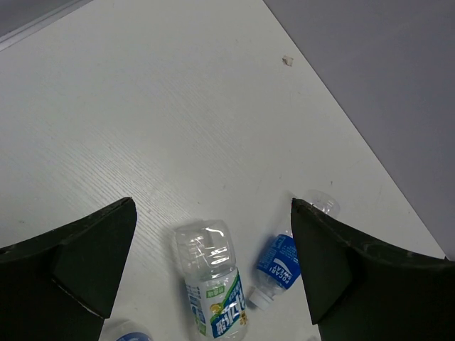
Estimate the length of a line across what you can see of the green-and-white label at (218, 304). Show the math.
Real span ≈ 7.0 cm
Opposite edges: (192, 311), (243, 298)
Span in pixels = sqrt((243 - 192)^2 + (311 - 298)^2) = 53 px
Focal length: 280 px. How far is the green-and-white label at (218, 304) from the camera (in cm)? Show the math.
Depth = focal length * real span / span in pixels = 280 * 7.0 / 53 = 37.0 cm
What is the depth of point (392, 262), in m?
0.064
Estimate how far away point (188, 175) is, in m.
0.416
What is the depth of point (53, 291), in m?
0.078
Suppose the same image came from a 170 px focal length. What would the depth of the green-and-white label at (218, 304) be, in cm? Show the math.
Depth = focal length * real span / span in pixels = 170 * 7.0 / 53 = 22.5 cm
